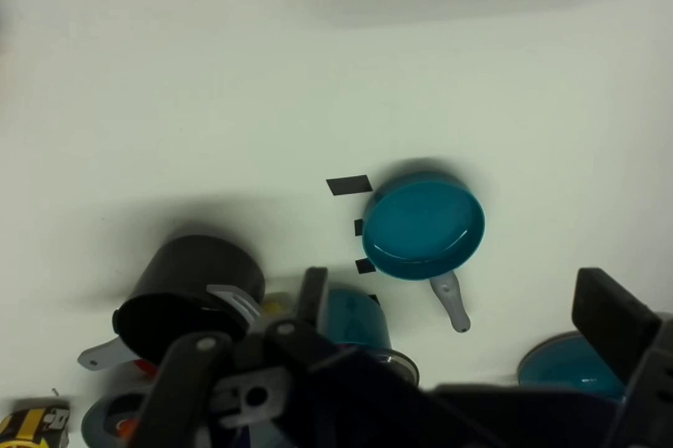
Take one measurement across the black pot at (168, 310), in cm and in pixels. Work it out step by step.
Actual size ≈ 13.2 cm
Opposite edges: (152, 362), (234, 245)
Apparent size = √((234 − 152)² + (362 − 245)²) = 143 px
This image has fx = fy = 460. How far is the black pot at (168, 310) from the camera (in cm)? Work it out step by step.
Distance from the camera = focal length × actual size ÷ apparent size = 460 × 13.2 ÷ 143 = 42.5 cm
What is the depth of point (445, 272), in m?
0.456
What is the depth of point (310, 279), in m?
0.146
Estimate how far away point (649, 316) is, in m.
0.126
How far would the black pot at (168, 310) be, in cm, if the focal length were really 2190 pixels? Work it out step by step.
Distance from the camera = focal length × actual size ÷ apparent size = 2190 × 13.2 ÷ 143 = 202.2 cm
